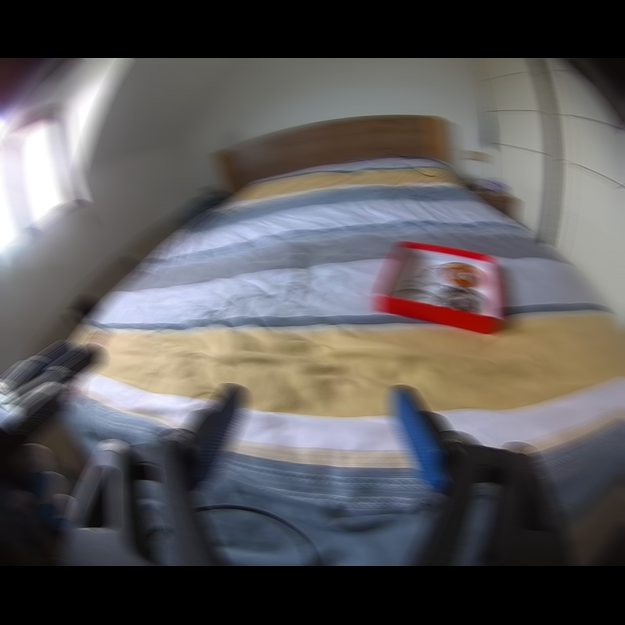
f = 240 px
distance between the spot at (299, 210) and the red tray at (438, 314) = 0.875 meters.
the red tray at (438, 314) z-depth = 0.348 meters.
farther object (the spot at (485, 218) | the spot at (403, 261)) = The spot at (485, 218).
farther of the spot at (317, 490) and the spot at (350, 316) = The spot at (350, 316).
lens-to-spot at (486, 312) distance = 0.347 meters.
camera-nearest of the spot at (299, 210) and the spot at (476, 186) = The spot at (299, 210).
